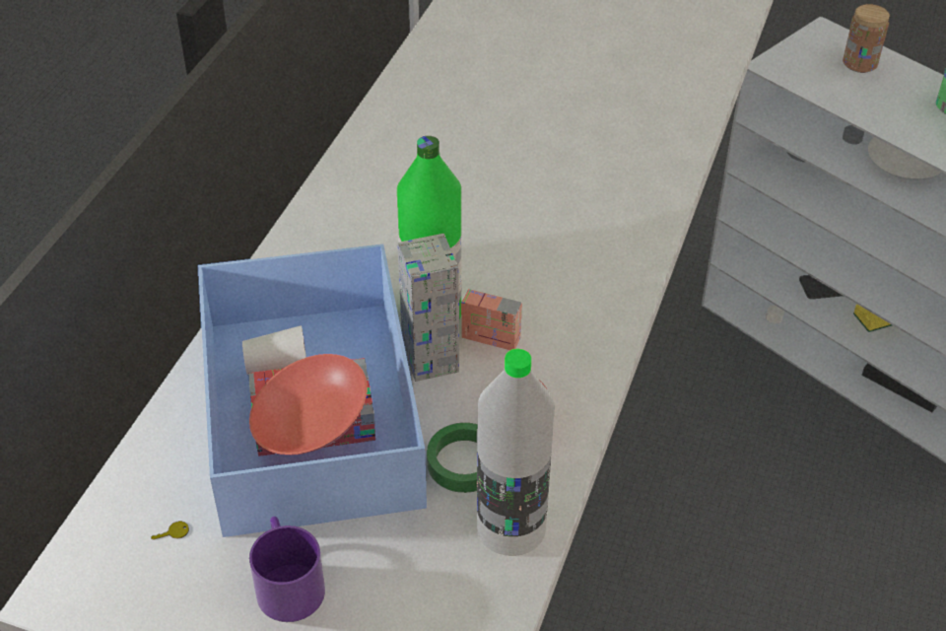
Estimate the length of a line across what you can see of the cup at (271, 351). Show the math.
Actual size ~ 8.2 cm
Edges: (245, 359), (304, 343)
Size in the image = sqrt((304 - 245)**2 + (359 - 343)**2) = 61 px
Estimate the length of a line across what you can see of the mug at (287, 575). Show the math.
Actual size ~ 11.2 cm
Edges: (281, 527), (293, 621)
Size in the image = sqrt((293 - 281)**2 + (621 - 527)**2) = 95 px
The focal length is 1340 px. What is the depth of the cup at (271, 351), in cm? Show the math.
Distance from the camera = focal length * actual size / size in the image = 1340 * 8.2 / 61 = 180.1 cm
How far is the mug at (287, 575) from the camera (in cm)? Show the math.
Distance from the camera = focal length * actual size / size in the image = 1340 * 11.2 / 95 = 158.0 cm
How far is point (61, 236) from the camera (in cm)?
187.6
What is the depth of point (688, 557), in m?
2.73
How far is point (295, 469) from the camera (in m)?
1.62
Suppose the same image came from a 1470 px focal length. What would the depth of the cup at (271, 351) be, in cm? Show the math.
Distance from the camera = focal length * actual size / size in the image = 1470 * 8.2 / 61 = 197.6 cm
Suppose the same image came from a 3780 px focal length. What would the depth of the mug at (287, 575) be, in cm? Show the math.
Distance from the camera = focal length * actual size / size in the image = 3780 * 11.2 / 95 = 445.6 cm
